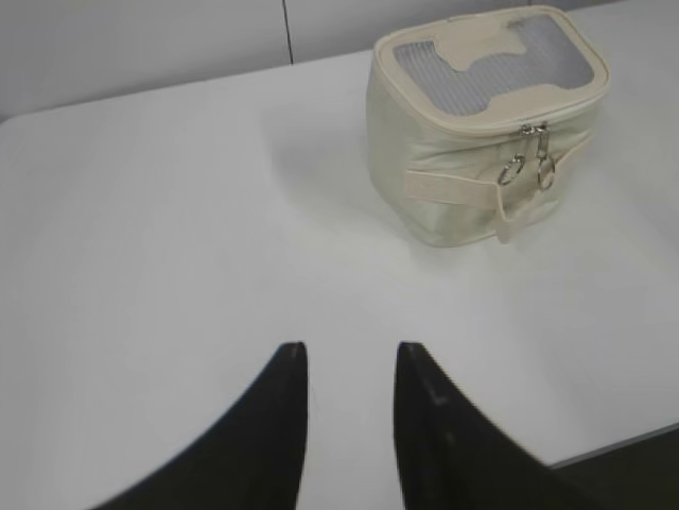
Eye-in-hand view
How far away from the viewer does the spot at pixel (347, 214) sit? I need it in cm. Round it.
50 cm
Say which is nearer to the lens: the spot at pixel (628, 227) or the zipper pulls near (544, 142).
the zipper pulls near (544, 142)
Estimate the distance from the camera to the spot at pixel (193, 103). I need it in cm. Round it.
62 cm
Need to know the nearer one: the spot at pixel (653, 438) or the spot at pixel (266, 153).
the spot at pixel (653, 438)
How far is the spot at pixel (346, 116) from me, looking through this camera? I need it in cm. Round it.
60 cm
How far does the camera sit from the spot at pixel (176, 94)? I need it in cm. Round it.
63 cm
